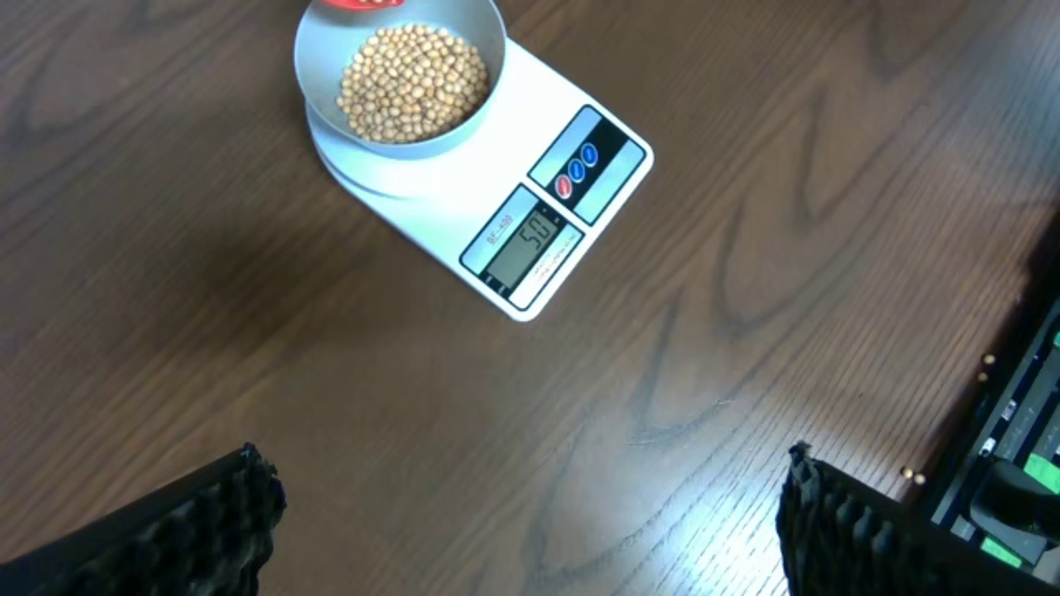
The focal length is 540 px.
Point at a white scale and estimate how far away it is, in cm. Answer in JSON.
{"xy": [505, 206], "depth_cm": 35.4}
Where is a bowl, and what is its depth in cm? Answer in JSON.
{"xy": [337, 30], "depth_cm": 32.3}
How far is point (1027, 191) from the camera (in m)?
0.396
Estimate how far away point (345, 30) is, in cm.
32.8
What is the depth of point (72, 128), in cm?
37.7
